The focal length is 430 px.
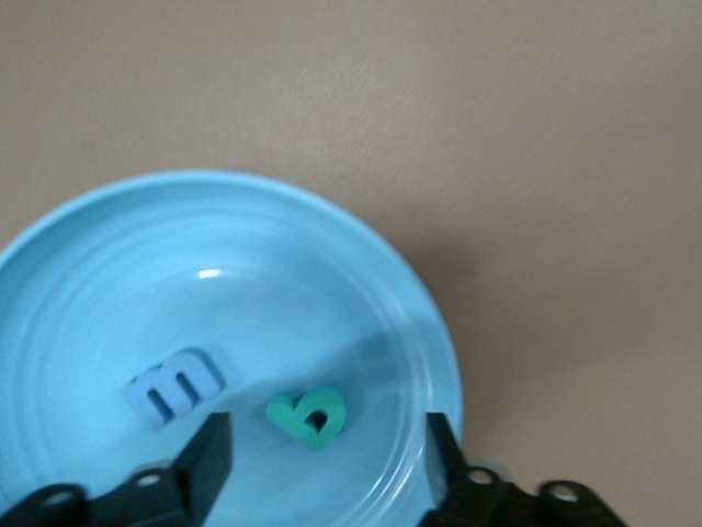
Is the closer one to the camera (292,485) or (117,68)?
(117,68)

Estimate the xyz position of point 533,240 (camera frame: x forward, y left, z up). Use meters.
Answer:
(0.191, -0.081, 0.012)

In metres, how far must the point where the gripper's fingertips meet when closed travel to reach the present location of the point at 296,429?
0.021

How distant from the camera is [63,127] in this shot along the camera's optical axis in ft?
0.555

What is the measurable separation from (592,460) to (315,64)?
0.226 m

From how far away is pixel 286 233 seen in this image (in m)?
0.171

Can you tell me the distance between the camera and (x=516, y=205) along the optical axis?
0.618 ft

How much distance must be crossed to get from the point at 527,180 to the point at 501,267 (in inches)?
1.57

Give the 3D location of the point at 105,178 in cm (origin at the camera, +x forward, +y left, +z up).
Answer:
(17.3, 10.2, 3.7)

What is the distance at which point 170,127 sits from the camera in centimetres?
17.2

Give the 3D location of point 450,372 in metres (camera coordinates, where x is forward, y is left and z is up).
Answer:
(0.173, -0.039, -0.043)

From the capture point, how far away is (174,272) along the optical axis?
0.572ft

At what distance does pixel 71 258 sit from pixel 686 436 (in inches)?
11.53

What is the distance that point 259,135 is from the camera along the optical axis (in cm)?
17.6

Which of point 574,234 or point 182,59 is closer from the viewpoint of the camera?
point 182,59

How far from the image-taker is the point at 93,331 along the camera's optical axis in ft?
0.569

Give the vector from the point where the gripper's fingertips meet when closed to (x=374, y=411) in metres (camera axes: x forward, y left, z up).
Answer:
(0.023, -0.019, -0.001)

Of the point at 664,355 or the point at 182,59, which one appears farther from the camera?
the point at 664,355

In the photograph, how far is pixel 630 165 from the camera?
7.49 inches

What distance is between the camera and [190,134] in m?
0.173

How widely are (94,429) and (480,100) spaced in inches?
8.49

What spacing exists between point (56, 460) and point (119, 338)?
57mm

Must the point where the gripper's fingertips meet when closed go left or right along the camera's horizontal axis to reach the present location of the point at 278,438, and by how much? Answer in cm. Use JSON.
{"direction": "left", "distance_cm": 2.3}

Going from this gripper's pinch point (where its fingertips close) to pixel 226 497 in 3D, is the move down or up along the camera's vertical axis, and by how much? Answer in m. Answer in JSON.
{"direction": "down", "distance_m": 0.040}

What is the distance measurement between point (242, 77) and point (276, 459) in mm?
163
